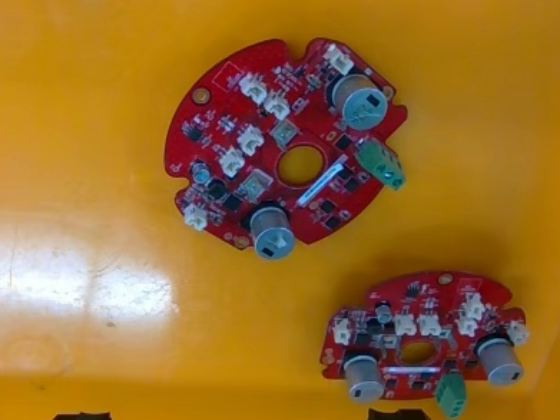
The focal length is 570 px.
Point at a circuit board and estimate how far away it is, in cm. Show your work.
Location: (229, 138)
Edges: (201, 230), (361, 58)
Size in pixels = √((361 − 201)² + (230 − 58)²) = 235 px
Physical size ≈ 9.1 cm
Depth = focal length × physical size / size in pixels = 570 × 9.1 / 235 = 22.1 cm
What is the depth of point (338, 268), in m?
0.252
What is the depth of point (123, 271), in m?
0.249
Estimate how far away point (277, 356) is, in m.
0.271
